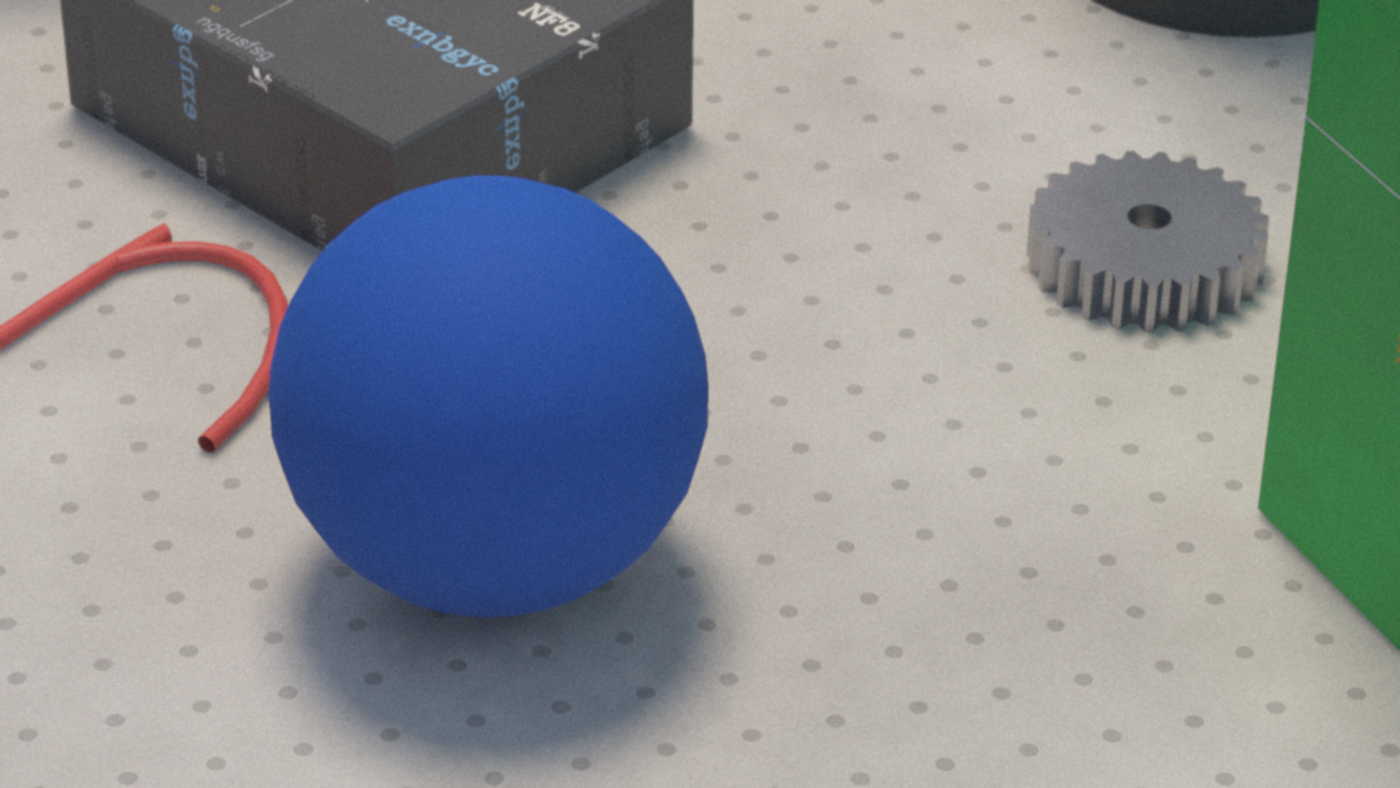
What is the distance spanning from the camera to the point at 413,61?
2.241 ft

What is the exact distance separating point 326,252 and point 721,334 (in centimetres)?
9.9

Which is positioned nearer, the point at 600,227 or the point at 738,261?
the point at 600,227

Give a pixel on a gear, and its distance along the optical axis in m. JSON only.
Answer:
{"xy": [1147, 241], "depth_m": 0.680}

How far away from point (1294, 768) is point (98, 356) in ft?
0.699

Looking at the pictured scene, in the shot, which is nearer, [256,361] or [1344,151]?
[1344,151]

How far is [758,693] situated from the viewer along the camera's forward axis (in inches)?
23.66

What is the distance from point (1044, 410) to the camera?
2.159 ft

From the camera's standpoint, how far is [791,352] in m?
0.670

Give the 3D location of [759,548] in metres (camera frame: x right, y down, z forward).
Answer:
(0.009, 0.024, 0.629)

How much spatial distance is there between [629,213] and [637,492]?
127 millimetres

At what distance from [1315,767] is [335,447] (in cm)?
15.2

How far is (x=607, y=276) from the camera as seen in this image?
58.3 centimetres

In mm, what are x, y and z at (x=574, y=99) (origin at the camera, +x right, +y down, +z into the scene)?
(-22, -51, 694)

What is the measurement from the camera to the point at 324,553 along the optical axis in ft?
2.055

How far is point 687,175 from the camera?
28.03 inches

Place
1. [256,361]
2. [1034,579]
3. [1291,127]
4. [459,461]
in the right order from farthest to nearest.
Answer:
[1291,127]
[256,361]
[1034,579]
[459,461]

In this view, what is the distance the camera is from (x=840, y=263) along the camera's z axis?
0.691m
